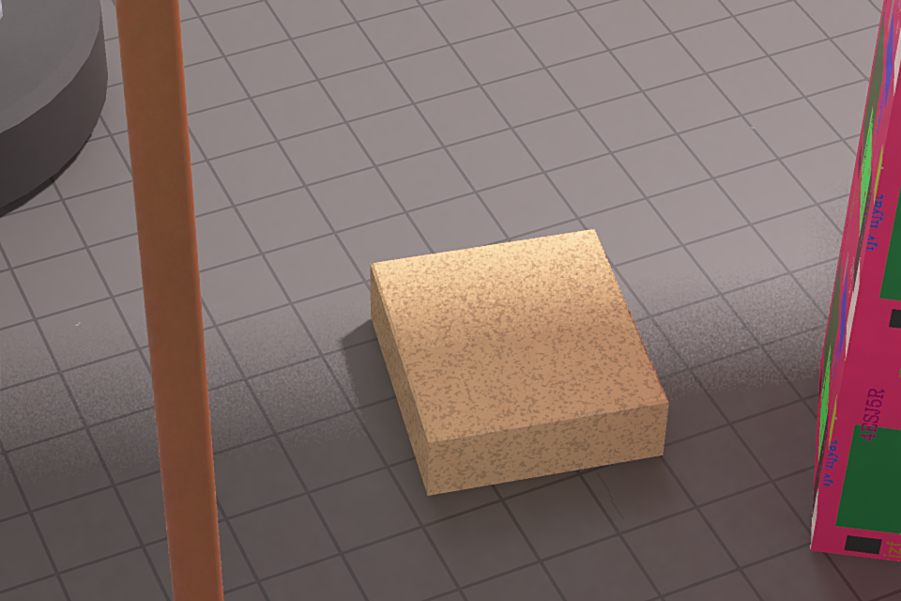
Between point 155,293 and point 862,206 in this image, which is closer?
point 155,293

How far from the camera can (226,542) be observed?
2.075 feet

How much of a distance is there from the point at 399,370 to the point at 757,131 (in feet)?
0.55

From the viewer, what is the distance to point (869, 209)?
56.1cm

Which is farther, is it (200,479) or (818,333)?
(818,333)

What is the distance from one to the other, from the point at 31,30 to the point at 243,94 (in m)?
0.07

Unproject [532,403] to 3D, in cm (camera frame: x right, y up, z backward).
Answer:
(2.2, -2.7, -64.0)

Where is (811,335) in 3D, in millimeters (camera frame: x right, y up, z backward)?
(104, -10, -692)

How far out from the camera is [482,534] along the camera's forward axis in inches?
25.03

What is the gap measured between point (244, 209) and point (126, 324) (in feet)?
0.19

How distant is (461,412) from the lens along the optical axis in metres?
0.64

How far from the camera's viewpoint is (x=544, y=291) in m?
0.67

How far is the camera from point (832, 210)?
73.2 cm

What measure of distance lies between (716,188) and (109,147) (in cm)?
18.8

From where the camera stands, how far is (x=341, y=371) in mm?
679

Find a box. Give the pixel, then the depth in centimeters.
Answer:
[515,362], 65.1 centimeters

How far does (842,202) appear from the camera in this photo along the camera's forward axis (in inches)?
28.93

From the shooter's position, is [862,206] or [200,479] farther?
[862,206]
